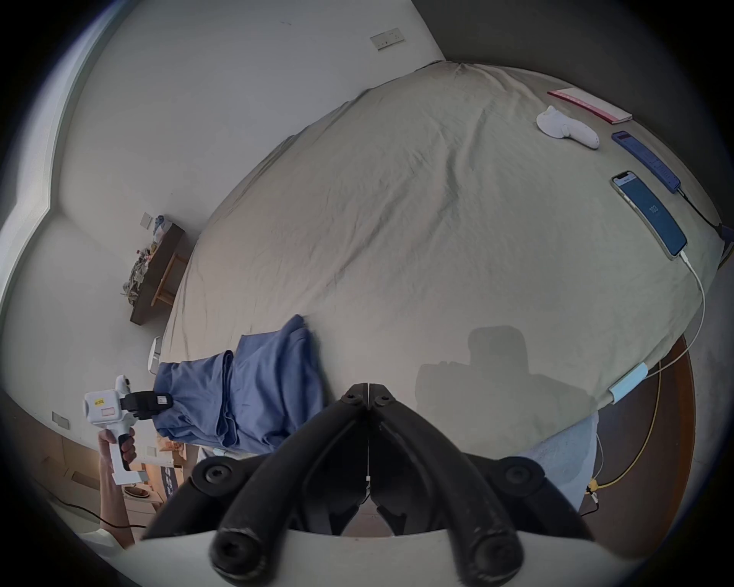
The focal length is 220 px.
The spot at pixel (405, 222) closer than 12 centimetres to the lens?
nope

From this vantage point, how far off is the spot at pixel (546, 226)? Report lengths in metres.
0.18 metres

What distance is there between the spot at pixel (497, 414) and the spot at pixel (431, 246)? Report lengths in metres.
0.20 metres

